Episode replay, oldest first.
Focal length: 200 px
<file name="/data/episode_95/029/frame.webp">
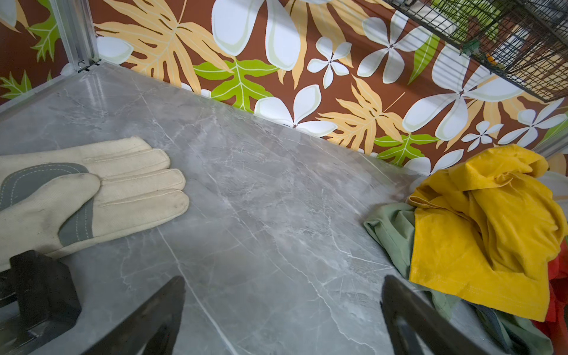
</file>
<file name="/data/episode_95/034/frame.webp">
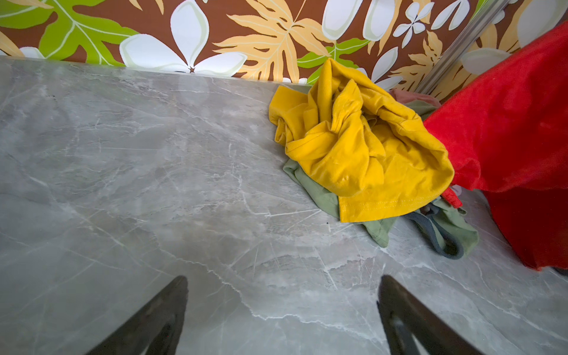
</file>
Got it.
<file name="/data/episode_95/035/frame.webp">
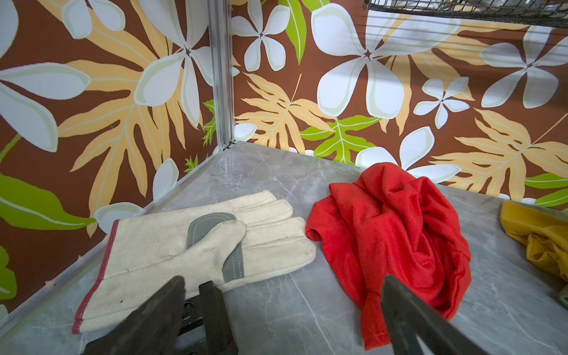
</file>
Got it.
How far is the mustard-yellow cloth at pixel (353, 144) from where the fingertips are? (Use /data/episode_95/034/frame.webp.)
It's 17.5 cm.
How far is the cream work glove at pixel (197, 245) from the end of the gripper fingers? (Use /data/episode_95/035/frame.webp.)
It's 18.0 cm.
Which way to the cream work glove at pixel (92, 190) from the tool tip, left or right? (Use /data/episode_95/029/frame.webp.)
Left, as far as I can tell.
